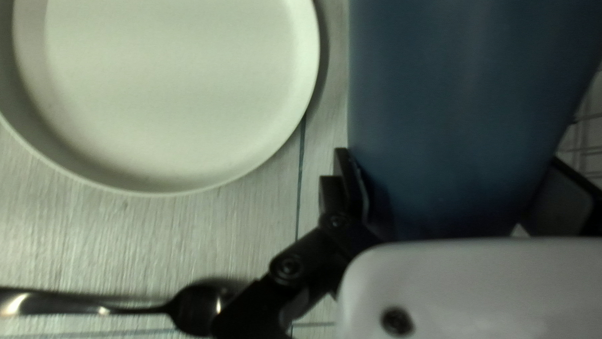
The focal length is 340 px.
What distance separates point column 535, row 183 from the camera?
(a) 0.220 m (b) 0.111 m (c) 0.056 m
b
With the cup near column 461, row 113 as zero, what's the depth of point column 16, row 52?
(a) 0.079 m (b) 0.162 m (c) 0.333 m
b
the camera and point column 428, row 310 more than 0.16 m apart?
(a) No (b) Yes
a
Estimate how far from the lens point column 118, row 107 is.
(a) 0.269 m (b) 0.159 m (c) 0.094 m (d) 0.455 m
a
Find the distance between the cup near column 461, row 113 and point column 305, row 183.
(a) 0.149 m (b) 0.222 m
b
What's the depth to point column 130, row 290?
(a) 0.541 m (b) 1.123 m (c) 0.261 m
c
